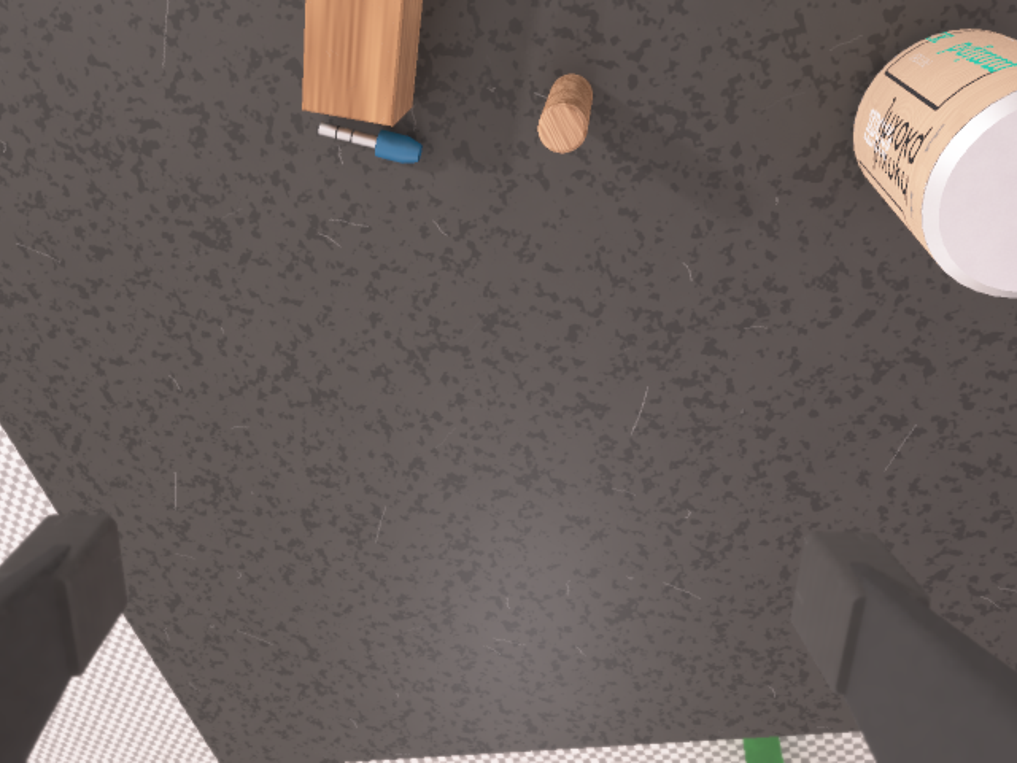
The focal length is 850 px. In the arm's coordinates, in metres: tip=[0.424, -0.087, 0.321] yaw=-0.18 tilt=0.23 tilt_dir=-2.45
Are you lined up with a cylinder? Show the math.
Cylinder: at (566, 113)
Going straight down, the gripper lands at: (562, 150)
Gap right in the picture ~ 0.000 m
Gap up in the picture ~ 0.014 m
Picture right, in the arm's axes = (cos(yaw), sin(yaw)) = (cos(-0.18), sin(-0.18)) = (0.984, -0.179)
Picture up, in the arm's axes = (-sin(yaw), cos(yaw)) = (0.179, 0.984)
Move = gap right * picture right + gap up * picture up = 0.000 * (0.984, -0.179) + 0.014 * (0.179, 0.984) = (0.003, 0.014) m
Goal = tip + move = (0.424, -0.087) + (0.003, 0.014) = (0.427, -0.073) m
Distance to move = sqrt(0.003**2 + 0.014**2) = 0.014 m
Lined up (within 0.02 m)? 0.014 < 0.02, so yes
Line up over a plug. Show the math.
Plug: at (378, 142)
Going straight down, the gripper lands at: (562, 150)
Gap right in the picture ~ -0.089 m
Gap up in the picture ~ -0.015 m
Picture right, in the arm's axes = (cos(yaw), sin(yaw)) = (cos(-0.18), sin(-0.18)) = (0.984, -0.179)
Picture up, in the arm's axes = (-sin(yaw), cos(yaw)) = (0.179, 0.984)
Move = gap right * picture right + gap up * picture up = -0.089 * (0.984, -0.179) + (-0.015) * (0.179, 0.984) = (-0.090, 0.001) m
Goal = tip + move = (0.424, -0.087) + (-0.090, 0.001) = (0.334, -0.086) m
Distance to move = sqrt((-0.090)**2 + 0.001**2) = 0.090 m
Lined up before the move (within 0.02 m)? 0.090 >= 0.02, so no
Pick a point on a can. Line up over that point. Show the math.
Can: at (1003, 161)
Going straight down, the gripper lands at: (562, 150)
Gap right in the picture ~ 0.142 m
Gap up in the picture ~ 0.018 m
Picture right, in the arm's axes = (cos(yaw), sin(yaw)) = (cos(-0.18), sin(-0.18)) = (0.984, -0.179)
Picture up, in the arm's axes = (-sin(yaw), cos(yaw)) = (0.179, 0.984)
Move = gap right * picture right + gap up * picture up = 0.142 * (0.984, -0.179) + 0.018 * (0.179, 0.984) = (0.143, -0.008) m
Goal = tip + move = (0.424, -0.087) + (0.143, -0.008) = (0.567, -0.095) m
Distance to move = sqrt(0.143**2 + (-0.008)**2) = 0.143 m
Lined up before the move (within 0.02 m)? 0.143 >= 0.02, so no
